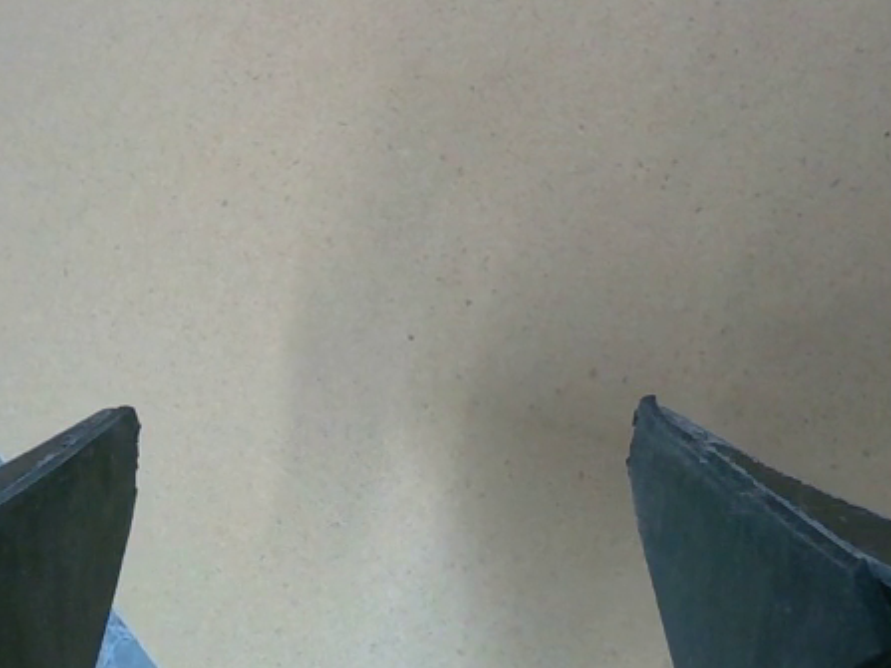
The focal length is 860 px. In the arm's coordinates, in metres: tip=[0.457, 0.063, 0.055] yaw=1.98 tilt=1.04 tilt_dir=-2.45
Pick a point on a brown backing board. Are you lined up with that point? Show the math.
Brown backing board: at (427, 146)
Spot straight below the gripper: (471, 420)
Gap right in the picture ≈ -0.009 m
Gap up in the picture ≈ 0.062 m
Picture right, in the arm's axes = (cos(yaw), sin(yaw)) = (cos(1.98), sin(1.98)) = (-0.398, 0.917)
Picture up, in the arm's axes = (-sin(yaw), cos(yaw)) = (-0.917, -0.398)
Move = gap right * picture right + gap up * picture up = -0.009 * (-0.398, 0.917) + 0.062 * (-0.917, -0.398) = (-0.053, -0.033) m
Target = tip + move = (0.457, 0.063) + (-0.053, -0.033) = (0.404, 0.030) m
Distance to move = sqrt((-0.053)^2 + (-0.033)^2) = 0.062 m
Lined up (within 0.02 m)? 0.062 >= 0.02, so no
